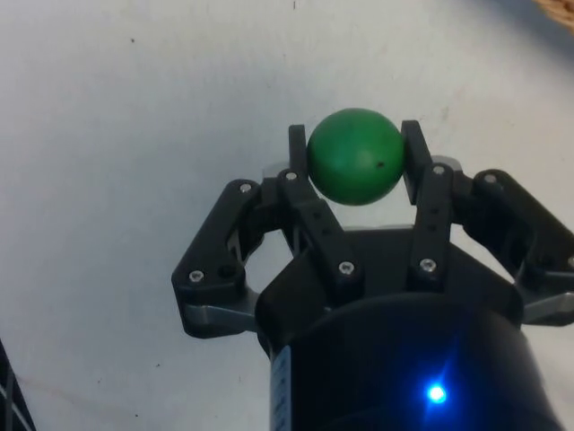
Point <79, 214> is 0.0 inches above the table.
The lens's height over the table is 15.1 inches.
